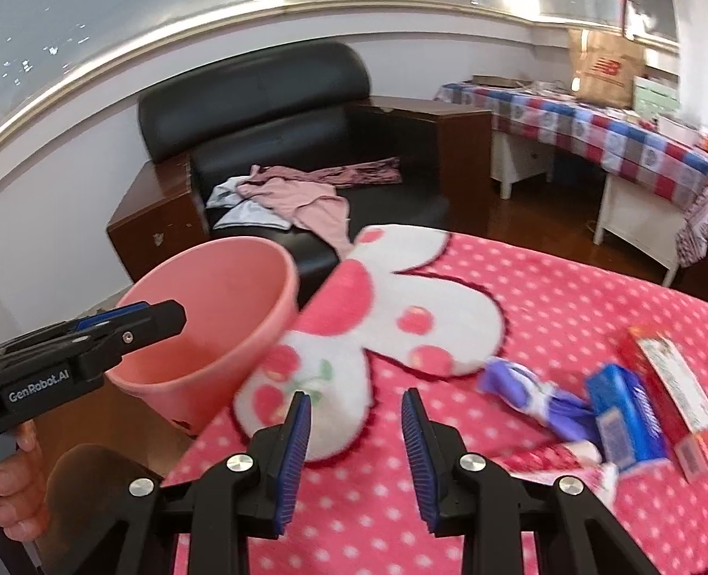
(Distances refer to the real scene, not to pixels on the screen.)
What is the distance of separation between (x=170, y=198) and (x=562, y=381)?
2.053 feet

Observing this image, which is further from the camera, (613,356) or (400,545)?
(613,356)

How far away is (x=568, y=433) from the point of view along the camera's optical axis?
16.8cm

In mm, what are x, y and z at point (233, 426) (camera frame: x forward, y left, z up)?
(216, 87, -98)

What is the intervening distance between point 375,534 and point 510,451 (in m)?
0.101

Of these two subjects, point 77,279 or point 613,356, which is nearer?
point 613,356

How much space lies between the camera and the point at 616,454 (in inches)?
5.27

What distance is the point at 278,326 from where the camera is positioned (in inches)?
10.62

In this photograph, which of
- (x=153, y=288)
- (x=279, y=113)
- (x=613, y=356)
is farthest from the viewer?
(x=279, y=113)

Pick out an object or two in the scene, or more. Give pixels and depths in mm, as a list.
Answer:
- bed (544, 301): 274 mm

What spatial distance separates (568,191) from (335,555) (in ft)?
6.421

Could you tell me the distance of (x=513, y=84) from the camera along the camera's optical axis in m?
1.324

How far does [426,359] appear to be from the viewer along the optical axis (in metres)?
0.251

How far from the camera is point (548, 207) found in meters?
1.409

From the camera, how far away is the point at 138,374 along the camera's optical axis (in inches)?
12.32

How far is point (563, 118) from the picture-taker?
980 mm

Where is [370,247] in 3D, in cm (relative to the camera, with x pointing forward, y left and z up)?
(35.5, -1.7, 4.3)

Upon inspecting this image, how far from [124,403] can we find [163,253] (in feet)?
2.142
